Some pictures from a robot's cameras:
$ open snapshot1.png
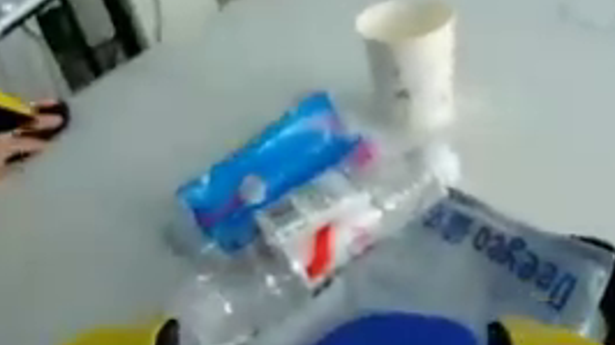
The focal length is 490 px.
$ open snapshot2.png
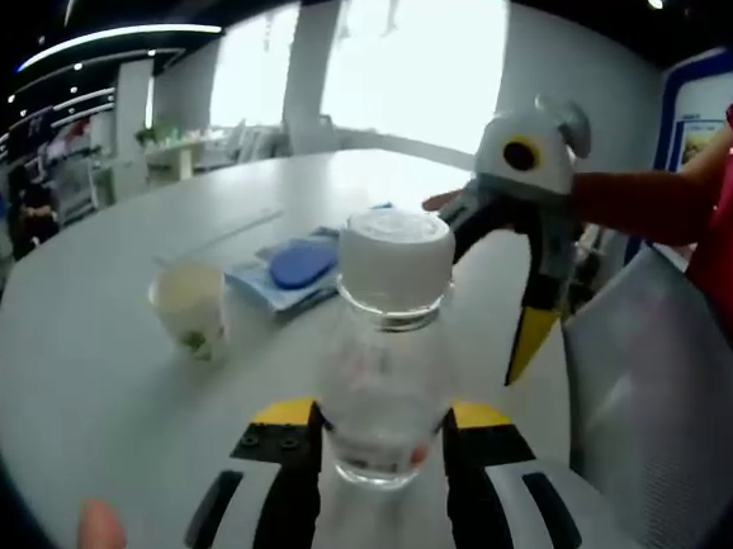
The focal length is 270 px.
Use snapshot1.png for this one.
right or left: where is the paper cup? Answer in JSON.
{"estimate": "right"}

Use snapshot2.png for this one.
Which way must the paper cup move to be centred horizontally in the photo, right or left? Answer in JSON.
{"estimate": "right"}

